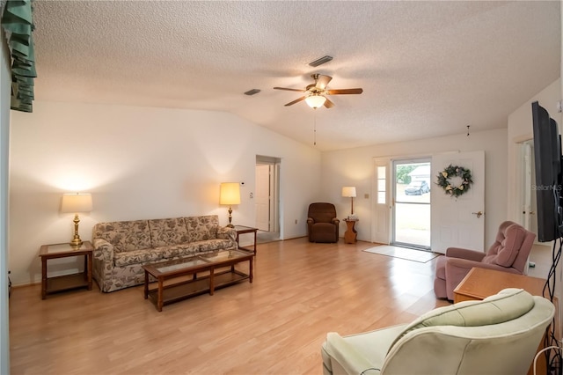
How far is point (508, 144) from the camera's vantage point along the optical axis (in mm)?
4402

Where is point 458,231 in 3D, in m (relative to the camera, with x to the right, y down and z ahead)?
(3.40, 0.83, 5.18)

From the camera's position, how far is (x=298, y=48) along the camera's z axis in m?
2.65

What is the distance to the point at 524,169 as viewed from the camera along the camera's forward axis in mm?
4074

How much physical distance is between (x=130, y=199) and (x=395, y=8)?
4.29m

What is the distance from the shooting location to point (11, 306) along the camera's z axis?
9.61 ft

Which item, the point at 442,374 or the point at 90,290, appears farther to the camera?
the point at 90,290

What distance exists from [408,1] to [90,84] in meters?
3.52

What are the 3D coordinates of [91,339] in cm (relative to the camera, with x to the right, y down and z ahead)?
(-166, 133, 236)

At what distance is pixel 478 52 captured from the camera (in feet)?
8.84

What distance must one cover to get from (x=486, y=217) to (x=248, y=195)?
15.1 feet

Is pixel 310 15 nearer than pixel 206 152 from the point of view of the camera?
Yes

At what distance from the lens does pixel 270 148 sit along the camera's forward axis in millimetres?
6297

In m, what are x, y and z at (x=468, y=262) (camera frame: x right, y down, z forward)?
(2.00, 0.80, 2.89)

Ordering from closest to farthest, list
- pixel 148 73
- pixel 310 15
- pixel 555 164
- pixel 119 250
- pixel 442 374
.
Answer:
pixel 442 374, pixel 555 164, pixel 310 15, pixel 148 73, pixel 119 250

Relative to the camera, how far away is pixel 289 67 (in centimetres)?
308

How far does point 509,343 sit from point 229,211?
15.8 ft

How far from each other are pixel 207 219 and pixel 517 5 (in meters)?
4.72

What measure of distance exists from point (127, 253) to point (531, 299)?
3982 millimetres

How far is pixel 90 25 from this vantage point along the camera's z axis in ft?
7.01

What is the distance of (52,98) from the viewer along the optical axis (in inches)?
142

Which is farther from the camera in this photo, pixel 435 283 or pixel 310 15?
pixel 435 283

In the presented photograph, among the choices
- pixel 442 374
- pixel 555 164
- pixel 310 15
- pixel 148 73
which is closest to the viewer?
pixel 442 374
